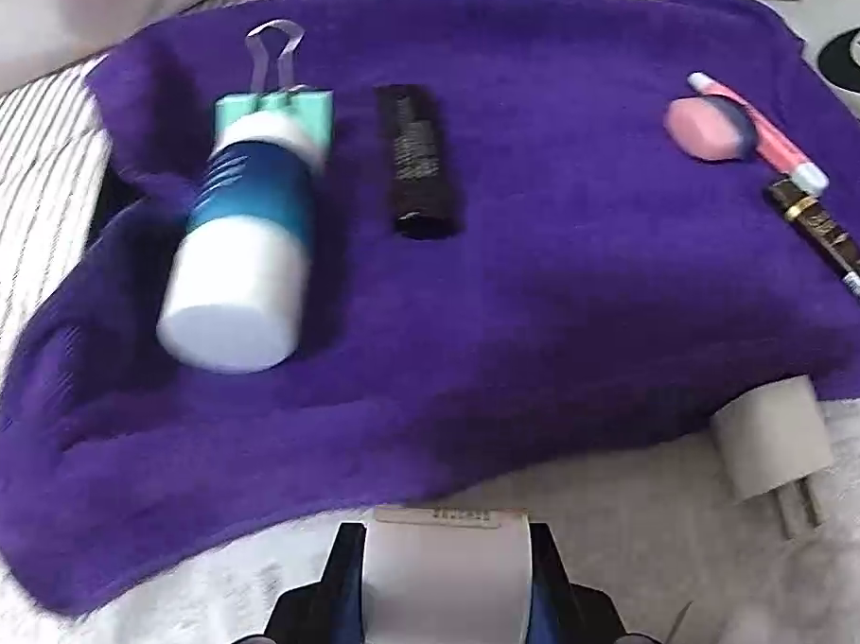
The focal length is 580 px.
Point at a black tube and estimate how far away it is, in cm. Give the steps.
Pixel: (419, 163)
Edge pixels: (388, 165), (447, 158)
Size in pixels = √((447 − 388)² + (165 − 158)²) = 59 px
Physical size ≈ 2.0 cm
Depth = focal length × physical size ÷ size in pixels = 580 × 2.0 ÷ 59 = 19.7 cm
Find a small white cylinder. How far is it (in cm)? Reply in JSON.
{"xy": [447, 593], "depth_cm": 10.0}
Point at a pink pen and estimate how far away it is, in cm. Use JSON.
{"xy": [764, 130], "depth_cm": 22.3}
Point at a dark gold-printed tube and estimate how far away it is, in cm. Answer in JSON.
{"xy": [835, 252], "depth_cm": 19.4}
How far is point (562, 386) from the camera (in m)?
0.129
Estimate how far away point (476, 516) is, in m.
0.110
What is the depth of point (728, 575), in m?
0.146
